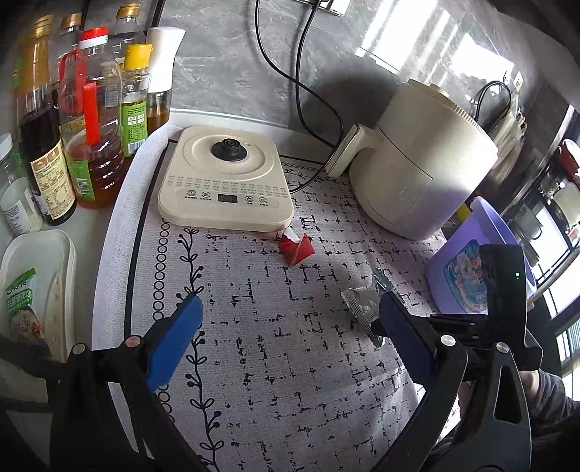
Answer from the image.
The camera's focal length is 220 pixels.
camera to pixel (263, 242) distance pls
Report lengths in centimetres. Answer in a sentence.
From the lens, pixel (263, 242) is about 27 centimetres away.
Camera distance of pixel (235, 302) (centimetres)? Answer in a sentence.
Pixel (235, 302) lies at roughly 21 centimetres from the camera.
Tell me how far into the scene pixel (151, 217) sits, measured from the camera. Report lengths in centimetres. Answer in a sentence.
Pixel (151, 217) appears at a camera distance of 23 centimetres.
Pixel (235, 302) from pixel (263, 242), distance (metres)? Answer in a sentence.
Pixel (235, 302) and pixel (263, 242) sit about 0.09 metres from each other.
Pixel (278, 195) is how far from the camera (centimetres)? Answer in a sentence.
The camera is separated from pixel (278, 195) by 29 centimetres.
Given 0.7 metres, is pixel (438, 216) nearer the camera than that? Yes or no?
Yes
